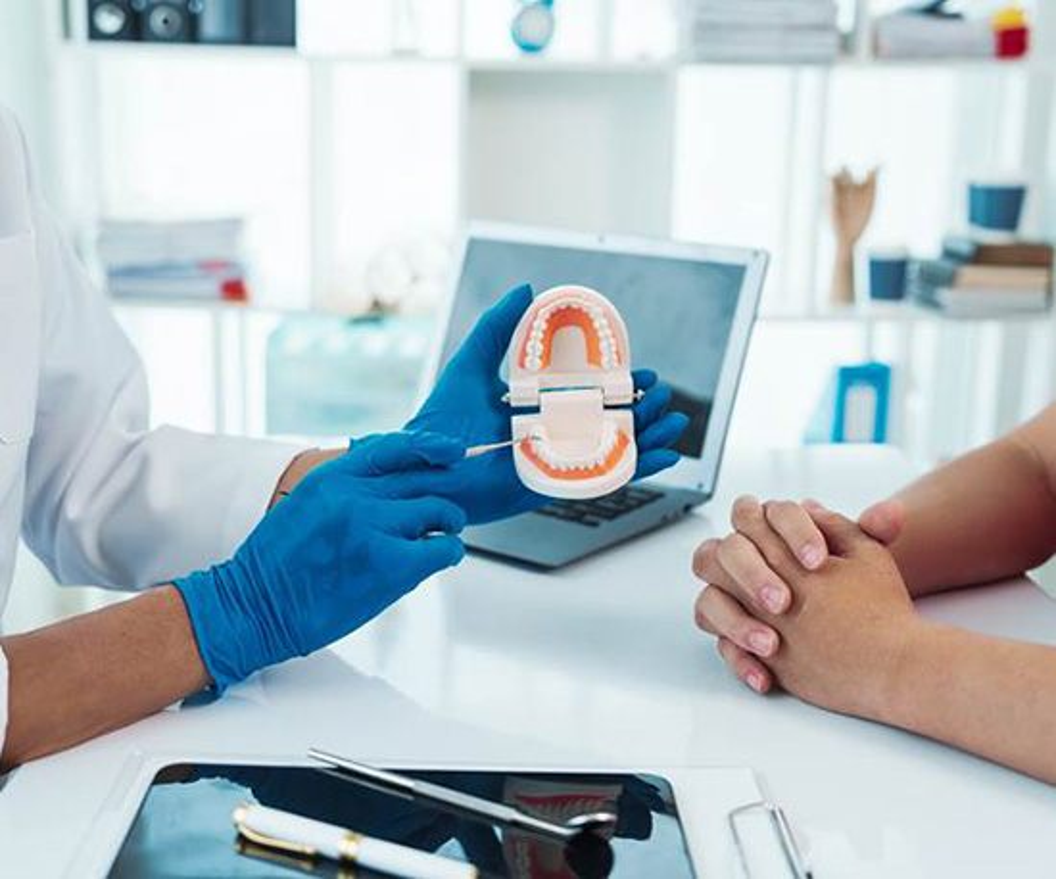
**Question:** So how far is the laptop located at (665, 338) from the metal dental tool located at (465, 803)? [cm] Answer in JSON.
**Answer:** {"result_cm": 61}

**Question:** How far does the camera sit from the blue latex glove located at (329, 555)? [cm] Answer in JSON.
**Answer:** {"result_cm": 134}

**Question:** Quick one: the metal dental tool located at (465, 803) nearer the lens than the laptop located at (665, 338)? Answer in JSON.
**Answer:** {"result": true}

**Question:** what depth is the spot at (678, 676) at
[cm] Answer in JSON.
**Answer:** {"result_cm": 139}

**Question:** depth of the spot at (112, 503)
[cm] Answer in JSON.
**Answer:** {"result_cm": 158}

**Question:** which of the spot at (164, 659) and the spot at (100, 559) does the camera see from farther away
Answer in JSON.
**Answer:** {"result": "spot at (100, 559)"}

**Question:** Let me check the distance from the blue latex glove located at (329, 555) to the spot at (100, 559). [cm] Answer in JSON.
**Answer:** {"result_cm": 30}

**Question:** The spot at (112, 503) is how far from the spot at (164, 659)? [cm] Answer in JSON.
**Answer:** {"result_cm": 29}

